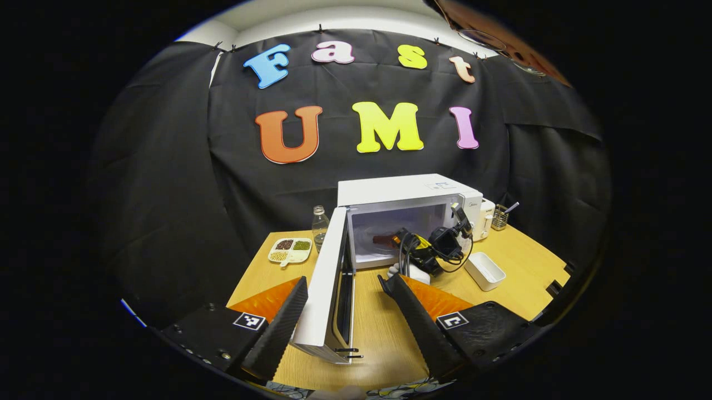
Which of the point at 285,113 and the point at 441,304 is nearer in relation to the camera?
the point at 441,304

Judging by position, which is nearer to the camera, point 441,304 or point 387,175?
point 441,304

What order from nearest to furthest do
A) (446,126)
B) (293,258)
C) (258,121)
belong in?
(293,258) → (258,121) → (446,126)

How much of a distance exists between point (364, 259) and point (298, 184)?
47.1 centimetres

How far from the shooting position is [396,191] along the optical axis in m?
0.457

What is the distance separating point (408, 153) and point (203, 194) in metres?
0.972

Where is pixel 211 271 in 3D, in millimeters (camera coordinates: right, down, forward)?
(-657, 361, 561)

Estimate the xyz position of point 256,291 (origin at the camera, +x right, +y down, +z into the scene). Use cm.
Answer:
(-27.5, 28.3, 38.5)

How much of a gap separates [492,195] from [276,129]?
1.270m

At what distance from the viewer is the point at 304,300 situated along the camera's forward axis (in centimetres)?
12.5

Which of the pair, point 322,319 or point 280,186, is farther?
point 280,186

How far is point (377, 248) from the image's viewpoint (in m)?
0.531

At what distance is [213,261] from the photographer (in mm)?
585

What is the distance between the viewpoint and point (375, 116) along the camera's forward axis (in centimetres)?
74.4

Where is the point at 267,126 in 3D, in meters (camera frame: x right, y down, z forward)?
(-0.386, -0.387, 0.654)

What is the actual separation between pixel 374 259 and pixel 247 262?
0.701m

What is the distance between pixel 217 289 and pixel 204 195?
51.0 cm

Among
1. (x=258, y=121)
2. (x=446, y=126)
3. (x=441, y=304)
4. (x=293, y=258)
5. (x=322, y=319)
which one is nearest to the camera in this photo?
(x=441, y=304)

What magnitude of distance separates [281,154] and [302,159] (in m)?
0.101

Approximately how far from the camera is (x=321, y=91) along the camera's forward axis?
0.663 m

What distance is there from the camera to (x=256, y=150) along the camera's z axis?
671 mm

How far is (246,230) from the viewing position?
2.466 ft

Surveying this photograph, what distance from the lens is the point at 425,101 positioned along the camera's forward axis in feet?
2.416
